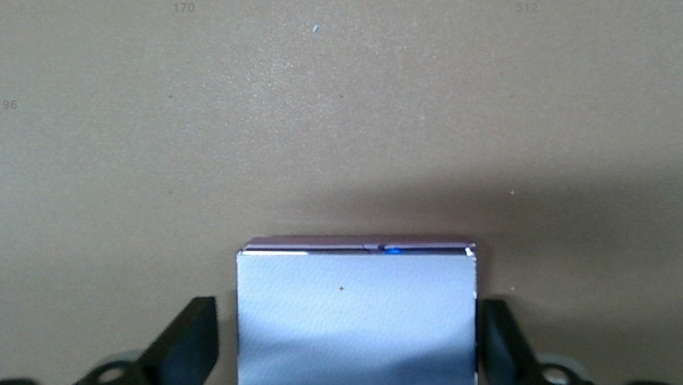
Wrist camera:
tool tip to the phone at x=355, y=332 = 2.9 cm
